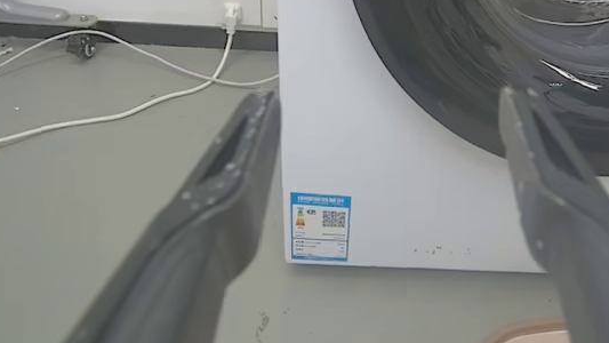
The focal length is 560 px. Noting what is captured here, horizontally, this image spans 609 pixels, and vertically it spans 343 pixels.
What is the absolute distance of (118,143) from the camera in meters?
1.050

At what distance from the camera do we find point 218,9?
49.47 inches

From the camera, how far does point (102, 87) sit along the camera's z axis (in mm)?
1201

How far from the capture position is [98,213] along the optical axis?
0.914 meters

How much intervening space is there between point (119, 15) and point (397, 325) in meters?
0.955

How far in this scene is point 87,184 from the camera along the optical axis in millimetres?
965

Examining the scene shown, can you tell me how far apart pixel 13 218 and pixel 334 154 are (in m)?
0.541

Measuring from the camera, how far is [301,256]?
29.80 inches

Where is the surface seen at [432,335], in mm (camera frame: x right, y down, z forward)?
(157, 198, 707)

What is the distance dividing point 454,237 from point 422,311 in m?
0.106

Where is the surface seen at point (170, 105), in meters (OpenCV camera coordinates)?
(-0.256, -0.131, 1.141)

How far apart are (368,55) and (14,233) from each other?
0.619 metres

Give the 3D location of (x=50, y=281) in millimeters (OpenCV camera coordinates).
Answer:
(-323, 137, 818)

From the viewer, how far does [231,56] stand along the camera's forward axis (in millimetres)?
1295

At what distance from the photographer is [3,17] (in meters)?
1.293

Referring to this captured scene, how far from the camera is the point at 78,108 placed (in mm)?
1142
